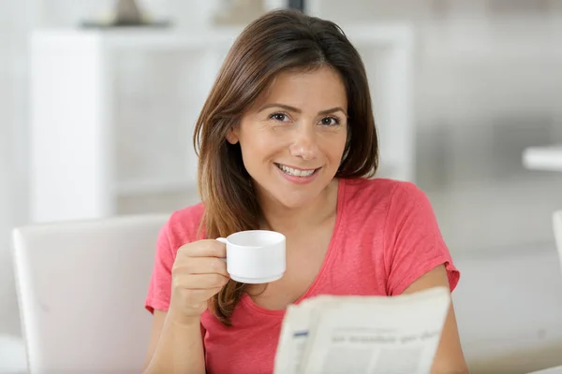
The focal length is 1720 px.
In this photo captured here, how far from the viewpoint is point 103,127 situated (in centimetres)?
539

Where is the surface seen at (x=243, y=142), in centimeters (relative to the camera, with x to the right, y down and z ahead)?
(-6, -8, 292)

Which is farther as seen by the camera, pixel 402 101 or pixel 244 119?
pixel 402 101

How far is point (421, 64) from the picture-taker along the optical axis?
22.5ft

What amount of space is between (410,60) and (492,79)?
0.72m

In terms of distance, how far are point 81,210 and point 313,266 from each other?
282cm

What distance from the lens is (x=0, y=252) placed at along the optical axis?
5.91 meters

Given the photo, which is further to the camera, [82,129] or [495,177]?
[495,177]

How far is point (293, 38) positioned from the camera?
2.79 m

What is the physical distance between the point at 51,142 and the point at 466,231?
2187 millimetres

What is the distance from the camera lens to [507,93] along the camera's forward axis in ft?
23.1

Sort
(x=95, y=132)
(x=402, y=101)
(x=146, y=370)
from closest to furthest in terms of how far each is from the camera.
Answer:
(x=146, y=370), (x=95, y=132), (x=402, y=101)

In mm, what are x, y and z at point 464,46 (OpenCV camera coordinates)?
(737, -567, 6914)

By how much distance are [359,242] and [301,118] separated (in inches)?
11.3

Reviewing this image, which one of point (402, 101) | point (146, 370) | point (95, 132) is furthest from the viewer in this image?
point (402, 101)

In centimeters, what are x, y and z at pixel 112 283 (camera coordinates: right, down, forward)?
(-29, 17, 296)

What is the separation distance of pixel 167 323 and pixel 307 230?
0.42 m

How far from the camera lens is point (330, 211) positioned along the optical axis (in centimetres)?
306

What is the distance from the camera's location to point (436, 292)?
1.81 metres

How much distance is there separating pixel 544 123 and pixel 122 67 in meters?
2.32

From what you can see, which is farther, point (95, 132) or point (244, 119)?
point (95, 132)

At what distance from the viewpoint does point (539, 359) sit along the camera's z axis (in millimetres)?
6043

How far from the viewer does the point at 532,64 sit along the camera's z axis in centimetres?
710
